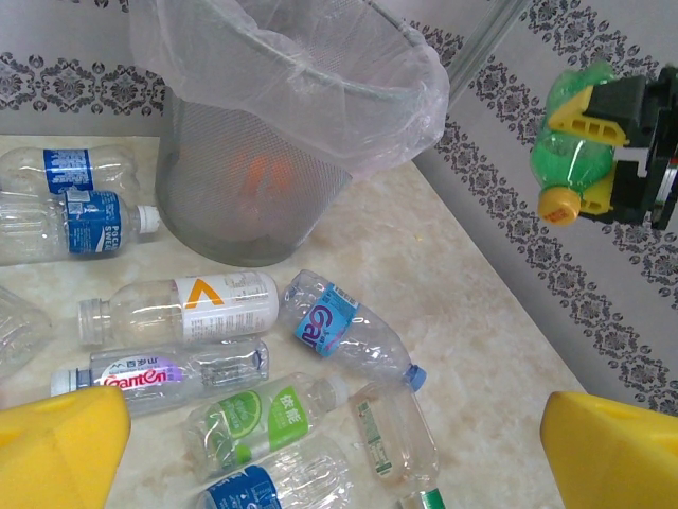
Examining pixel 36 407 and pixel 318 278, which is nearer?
pixel 36 407

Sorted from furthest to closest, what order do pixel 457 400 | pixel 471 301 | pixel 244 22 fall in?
pixel 471 301 → pixel 457 400 → pixel 244 22

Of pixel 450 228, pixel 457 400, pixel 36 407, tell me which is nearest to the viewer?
pixel 36 407

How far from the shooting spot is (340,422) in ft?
1.499

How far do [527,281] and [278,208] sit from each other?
540 mm

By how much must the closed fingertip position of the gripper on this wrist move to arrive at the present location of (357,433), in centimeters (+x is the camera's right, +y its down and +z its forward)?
(2.7, 15.9, 36.4)

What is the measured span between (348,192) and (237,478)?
49.1cm

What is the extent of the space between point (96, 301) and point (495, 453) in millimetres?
491

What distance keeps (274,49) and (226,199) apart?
0.176m

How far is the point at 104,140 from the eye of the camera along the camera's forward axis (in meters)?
0.546

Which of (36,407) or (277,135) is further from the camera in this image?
(277,135)

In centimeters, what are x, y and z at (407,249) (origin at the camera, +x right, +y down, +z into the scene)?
(12.5, -1.4, 69.2)

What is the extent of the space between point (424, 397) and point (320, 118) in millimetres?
374

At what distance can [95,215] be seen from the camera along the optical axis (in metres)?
0.407

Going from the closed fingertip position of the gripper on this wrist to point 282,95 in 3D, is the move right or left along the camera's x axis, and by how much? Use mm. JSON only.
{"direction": "left", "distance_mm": 37}

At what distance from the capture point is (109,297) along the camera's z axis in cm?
42.7

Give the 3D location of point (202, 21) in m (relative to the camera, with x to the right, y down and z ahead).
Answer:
(-0.094, -0.171, 0.300)

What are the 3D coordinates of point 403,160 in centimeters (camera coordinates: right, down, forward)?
(7.0, -9.6, 41.2)

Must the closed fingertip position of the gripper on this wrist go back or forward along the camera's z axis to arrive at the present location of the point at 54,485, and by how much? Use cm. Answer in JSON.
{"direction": "back", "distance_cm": 2.3}

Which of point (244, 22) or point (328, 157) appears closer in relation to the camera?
point (244, 22)

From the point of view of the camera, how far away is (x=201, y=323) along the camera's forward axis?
1.301ft

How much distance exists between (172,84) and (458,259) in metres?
0.552

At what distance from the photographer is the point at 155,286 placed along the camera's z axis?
0.394 metres

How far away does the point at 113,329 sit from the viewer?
378 millimetres

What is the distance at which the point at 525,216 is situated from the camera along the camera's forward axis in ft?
2.469

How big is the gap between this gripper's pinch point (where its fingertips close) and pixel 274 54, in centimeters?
27.2

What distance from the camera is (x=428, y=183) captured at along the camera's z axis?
33.54 inches
